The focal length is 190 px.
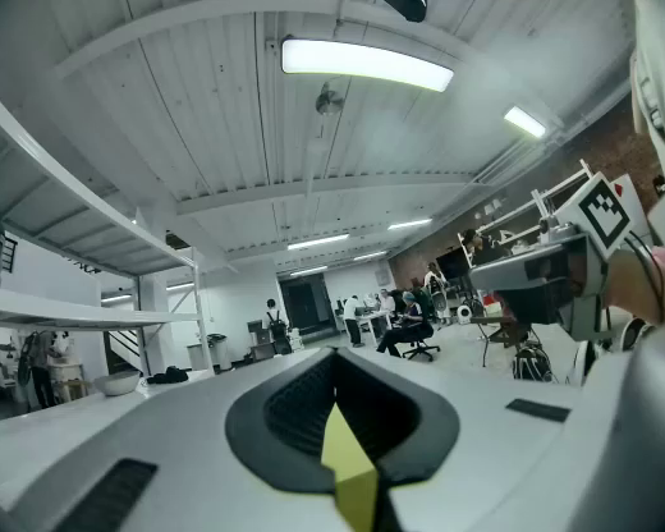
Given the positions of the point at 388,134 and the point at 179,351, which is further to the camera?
the point at 179,351

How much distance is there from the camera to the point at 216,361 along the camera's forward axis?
13.471 ft

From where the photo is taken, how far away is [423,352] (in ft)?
9.273

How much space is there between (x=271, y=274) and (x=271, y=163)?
3702 mm

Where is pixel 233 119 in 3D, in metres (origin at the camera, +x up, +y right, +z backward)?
(1.232, -0.834, -1.263)

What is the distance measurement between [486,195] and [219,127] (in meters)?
5.119

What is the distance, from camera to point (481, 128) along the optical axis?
6.334 feet

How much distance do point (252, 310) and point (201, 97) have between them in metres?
4.692

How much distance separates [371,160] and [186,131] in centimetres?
211.3

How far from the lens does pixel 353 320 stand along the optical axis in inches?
187.72

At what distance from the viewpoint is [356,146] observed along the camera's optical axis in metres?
2.004

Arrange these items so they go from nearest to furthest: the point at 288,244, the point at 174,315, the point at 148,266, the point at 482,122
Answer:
1. the point at 174,315
2. the point at 148,266
3. the point at 482,122
4. the point at 288,244

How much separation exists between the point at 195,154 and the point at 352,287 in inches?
181.88

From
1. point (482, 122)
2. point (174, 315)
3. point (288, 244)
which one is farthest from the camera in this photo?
point (288, 244)

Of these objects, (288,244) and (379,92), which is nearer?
(379,92)

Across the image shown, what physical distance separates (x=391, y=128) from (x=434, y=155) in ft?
3.459

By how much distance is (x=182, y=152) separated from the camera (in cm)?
135.7

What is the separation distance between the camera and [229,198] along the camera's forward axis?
2.096 meters

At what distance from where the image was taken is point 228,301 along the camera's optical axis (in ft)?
15.463

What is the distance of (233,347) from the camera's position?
14.640 ft

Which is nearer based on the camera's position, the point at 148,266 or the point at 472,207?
the point at 148,266

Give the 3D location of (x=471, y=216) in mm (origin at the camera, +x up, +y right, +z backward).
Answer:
(1174, 3416, -4087)

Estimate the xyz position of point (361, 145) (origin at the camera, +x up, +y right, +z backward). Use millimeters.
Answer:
(1408, 344, -2004)
